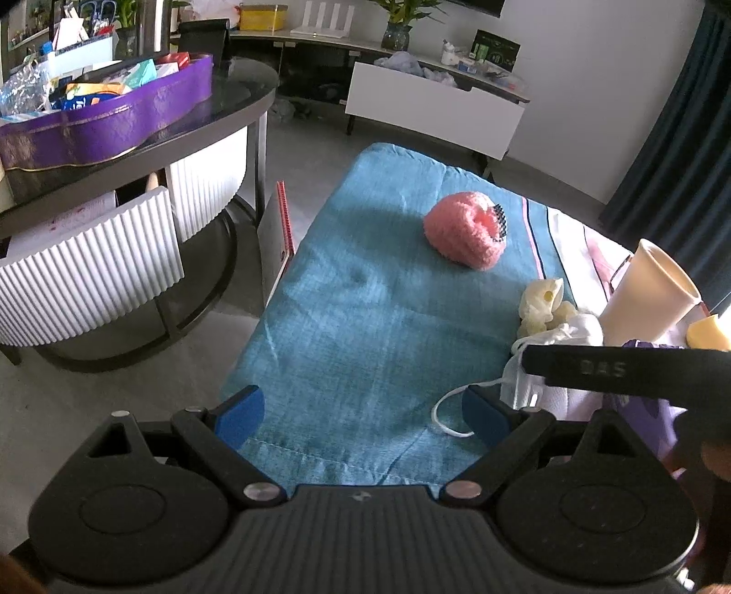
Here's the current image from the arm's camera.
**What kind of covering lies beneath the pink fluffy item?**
A blue cloth

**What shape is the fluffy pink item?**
It is roughly round, like a ball.

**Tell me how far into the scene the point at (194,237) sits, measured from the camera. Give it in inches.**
31.1 inches

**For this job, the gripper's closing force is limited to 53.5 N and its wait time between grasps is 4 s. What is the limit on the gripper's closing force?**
53.5 N

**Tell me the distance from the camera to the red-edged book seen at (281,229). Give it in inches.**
25.0 inches

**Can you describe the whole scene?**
A black gripper reaches over a cloth-covered surface holding a fluffy pink item, a beige cup and some white items. To the left is a dark curved table with snacks and other packets on it. A long counter with plants stands at the back, and a dark curtain hangs on the right.

